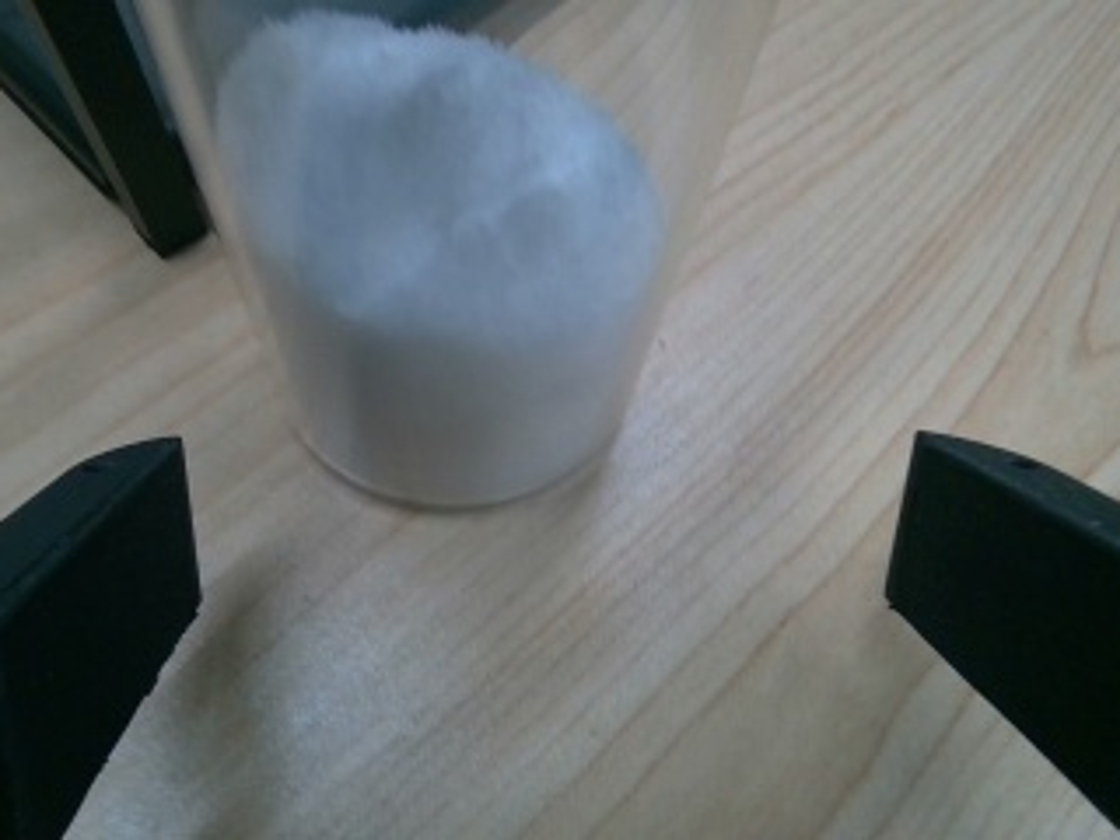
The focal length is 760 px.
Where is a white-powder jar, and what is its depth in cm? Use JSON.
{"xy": [453, 295], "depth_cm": 9.4}
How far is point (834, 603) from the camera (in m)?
0.132
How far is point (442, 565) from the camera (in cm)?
13.6
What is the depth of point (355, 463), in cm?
13.6
